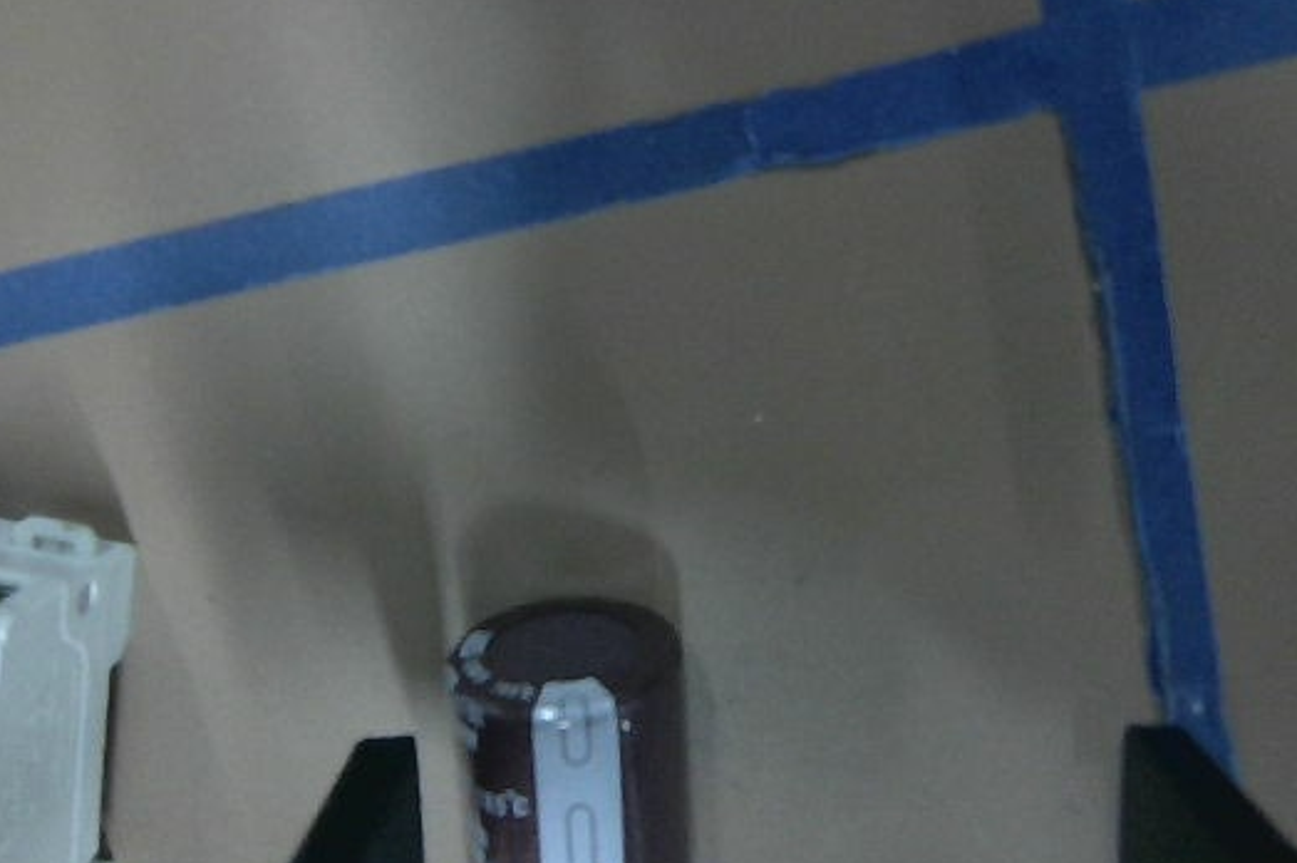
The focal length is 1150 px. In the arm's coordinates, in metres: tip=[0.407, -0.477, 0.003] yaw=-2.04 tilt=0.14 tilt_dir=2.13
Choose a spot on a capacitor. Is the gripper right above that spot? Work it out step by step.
Capacitor: pixel (569, 683)
Where the gripper would land: (759, 738)
Offset right in the image ≈ -0.023 m
Offset up in the image ≈ 0.020 m
Image right, in the arm's axes = (cos(yaw), sin(yaw)) = (cos(-2.04), sin(-2.04)) = (-0.452, -0.892)
Image up, in the arm's axes = (-sin(yaw), cos(yaw)) = (0.892, -0.452)
Move = offset right · image right + offset up · image up = -0.023 · (-0.452, -0.892) + 0.020 · (0.892, -0.452) = (0.028, 0.011) m
Target = tip + move = (0.407, -0.477) + (0.028, 0.011) = (0.435, -0.466) m
Distance to move = √(0.028² + 0.011²) = 0.030 m
Lined up (within 0.02 m)? 0.030 ≥ 0.02, so no
